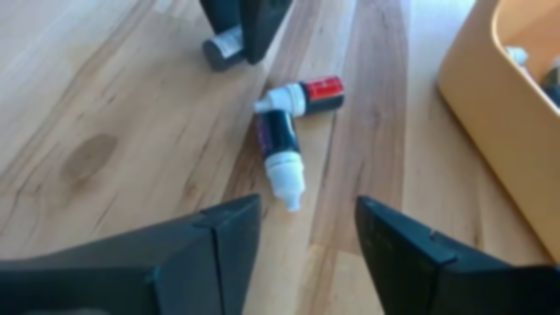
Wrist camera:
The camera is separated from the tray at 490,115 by 0.15 meters.
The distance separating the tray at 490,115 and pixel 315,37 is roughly 0.12 meters.
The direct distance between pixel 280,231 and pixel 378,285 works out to 0.05 meters.
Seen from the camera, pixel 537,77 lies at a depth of 0.20 meters.
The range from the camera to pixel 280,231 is 0.13 meters.
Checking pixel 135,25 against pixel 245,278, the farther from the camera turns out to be pixel 135,25.
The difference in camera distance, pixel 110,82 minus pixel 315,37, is -0.04 meters.
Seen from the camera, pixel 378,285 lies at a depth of 0.09 meters.
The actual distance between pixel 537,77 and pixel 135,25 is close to 0.28 meters.
